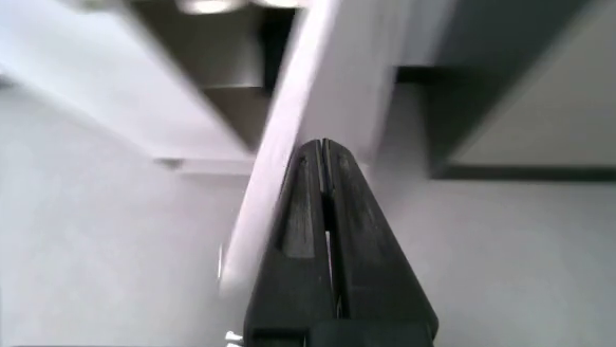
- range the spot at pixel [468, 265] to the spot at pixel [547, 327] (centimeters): 21.9
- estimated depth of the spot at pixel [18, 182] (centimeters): 108.3
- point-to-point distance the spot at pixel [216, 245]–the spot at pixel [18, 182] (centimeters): 73.1
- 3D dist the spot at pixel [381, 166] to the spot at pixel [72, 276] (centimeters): 94.2
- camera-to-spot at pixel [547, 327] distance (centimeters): 80.8
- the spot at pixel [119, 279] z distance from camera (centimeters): 95.2
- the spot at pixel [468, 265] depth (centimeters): 83.6
